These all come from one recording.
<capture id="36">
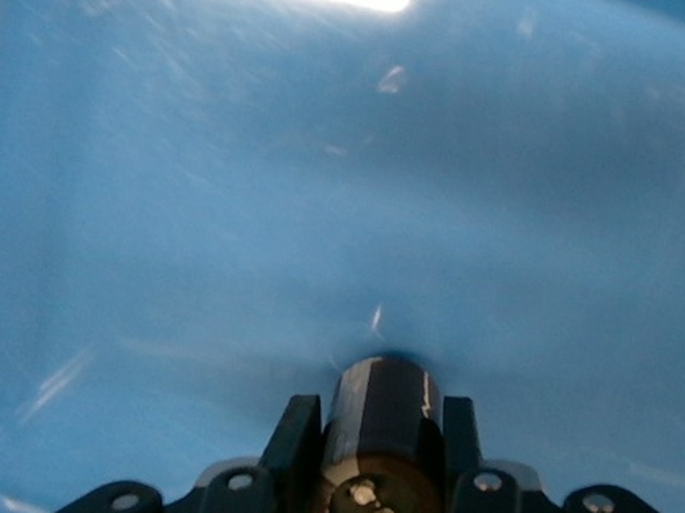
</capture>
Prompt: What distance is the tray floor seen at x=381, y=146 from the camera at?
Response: 162 mm

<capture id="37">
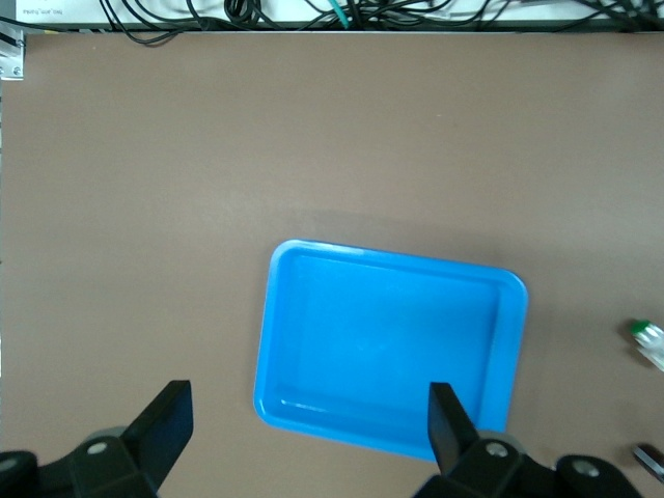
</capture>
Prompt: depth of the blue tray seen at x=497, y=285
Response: 521 mm

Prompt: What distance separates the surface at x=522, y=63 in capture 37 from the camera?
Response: 512 mm

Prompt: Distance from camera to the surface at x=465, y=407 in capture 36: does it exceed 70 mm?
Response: yes

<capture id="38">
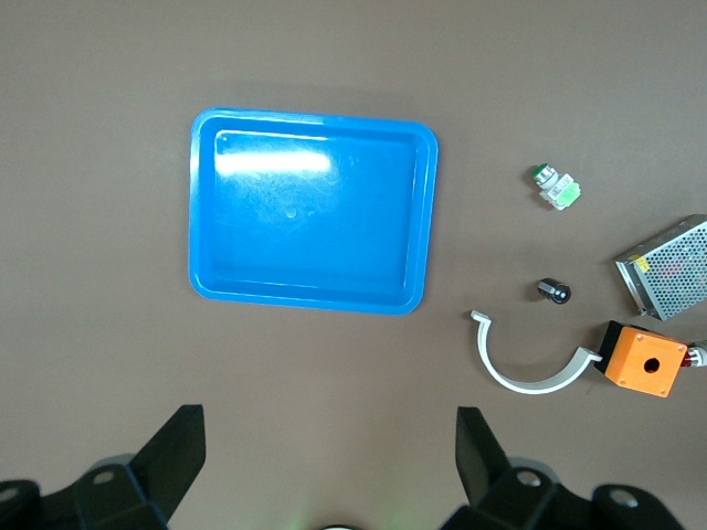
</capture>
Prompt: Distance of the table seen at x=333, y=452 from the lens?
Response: 677 mm

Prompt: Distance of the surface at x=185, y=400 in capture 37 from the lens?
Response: 145 mm

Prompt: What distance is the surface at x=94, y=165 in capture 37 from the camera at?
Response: 607 mm

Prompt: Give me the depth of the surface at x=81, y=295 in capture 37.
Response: 622 mm

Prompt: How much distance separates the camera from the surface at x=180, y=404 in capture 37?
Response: 140 mm

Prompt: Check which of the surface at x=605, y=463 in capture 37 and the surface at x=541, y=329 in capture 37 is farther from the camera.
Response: the surface at x=541, y=329 in capture 37

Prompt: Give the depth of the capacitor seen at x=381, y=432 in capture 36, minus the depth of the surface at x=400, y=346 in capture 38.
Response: -504 mm

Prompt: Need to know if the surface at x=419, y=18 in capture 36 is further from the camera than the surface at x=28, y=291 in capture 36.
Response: no

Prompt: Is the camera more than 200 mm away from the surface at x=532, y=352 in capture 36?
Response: no

